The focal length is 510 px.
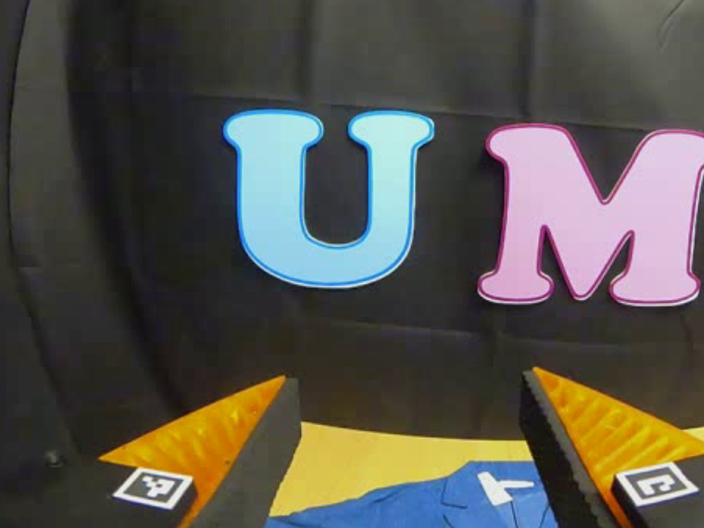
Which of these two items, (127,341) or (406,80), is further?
(127,341)

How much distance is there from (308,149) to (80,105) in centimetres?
52.8

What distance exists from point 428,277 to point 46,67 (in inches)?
35.43

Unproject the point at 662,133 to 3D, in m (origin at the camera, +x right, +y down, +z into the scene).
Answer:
(0.504, -0.220, 0.671)

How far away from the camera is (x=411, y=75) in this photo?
75.0cm

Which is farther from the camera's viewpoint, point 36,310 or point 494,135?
point 36,310

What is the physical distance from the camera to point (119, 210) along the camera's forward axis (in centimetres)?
93.9

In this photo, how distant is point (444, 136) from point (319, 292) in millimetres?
377

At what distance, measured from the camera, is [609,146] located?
701 millimetres

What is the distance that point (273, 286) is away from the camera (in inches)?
35.83

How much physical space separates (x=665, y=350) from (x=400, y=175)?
608 millimetres

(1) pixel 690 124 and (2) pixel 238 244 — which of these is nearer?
(1) pixel 690 124

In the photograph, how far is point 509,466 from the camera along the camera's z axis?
0.775 m

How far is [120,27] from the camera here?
0.834 m

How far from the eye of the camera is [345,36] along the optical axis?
751 mm

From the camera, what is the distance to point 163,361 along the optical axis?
40.64 inches

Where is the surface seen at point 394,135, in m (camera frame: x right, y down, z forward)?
(0.067, -0.236, 0.781)

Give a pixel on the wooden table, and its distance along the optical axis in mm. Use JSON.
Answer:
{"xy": [375, 455], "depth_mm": 871}
